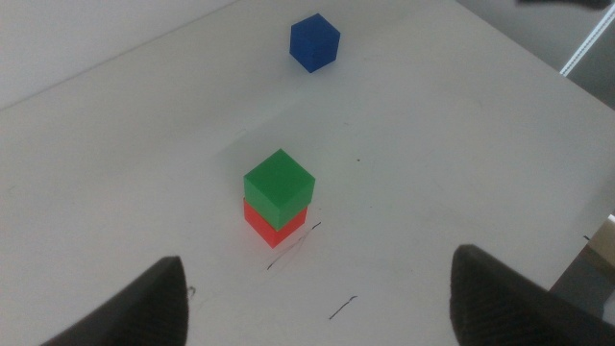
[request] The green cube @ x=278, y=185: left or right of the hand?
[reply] Left, that's it.
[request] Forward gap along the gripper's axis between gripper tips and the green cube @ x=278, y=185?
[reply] Around 282 mm forward.
